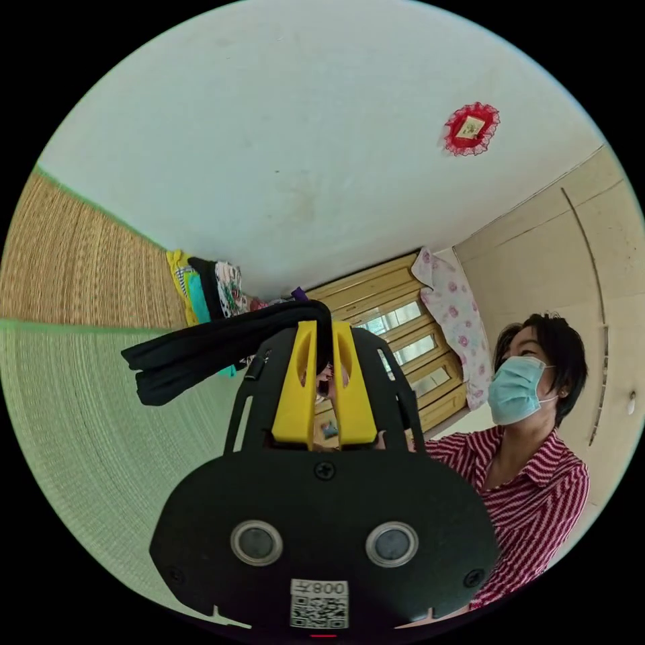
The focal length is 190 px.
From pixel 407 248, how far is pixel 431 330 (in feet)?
3.238

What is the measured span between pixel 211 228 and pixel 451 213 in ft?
5.750

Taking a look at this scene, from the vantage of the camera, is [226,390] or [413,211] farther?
[413,211]

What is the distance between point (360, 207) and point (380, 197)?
11.2 centimetres

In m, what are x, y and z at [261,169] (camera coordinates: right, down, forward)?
(-0.175, -0.442, 0.393)

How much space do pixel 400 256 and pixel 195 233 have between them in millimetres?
2131

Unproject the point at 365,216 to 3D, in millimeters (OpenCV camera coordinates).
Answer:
(219, -610, 894)

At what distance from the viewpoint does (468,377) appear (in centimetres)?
187.3

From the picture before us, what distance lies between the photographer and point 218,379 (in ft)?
2.031

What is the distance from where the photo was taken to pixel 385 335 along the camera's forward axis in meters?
2.005

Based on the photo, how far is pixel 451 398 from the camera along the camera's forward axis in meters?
1.969

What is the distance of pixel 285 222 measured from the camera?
0.695 meters

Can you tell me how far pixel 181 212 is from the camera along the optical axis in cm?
38.9

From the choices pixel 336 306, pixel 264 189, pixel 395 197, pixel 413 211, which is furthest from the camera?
pixel 336 306

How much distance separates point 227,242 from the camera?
648mm

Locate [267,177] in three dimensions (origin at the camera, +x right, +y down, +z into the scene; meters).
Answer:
(-0.168, -0.444, 0.429)

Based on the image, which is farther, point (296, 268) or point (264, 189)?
point (296, 268)

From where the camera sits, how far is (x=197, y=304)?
0.527 meters

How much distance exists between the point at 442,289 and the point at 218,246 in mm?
2269

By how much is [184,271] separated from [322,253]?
0.874m

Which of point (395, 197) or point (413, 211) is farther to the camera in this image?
point (413, 211)

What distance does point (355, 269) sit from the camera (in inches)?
76.81

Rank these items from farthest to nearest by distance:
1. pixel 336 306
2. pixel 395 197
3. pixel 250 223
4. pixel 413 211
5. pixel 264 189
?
pixel 336 306 > pixel 413 211 > pixel 395 197 > pixel 250 223 > pixel 264 189
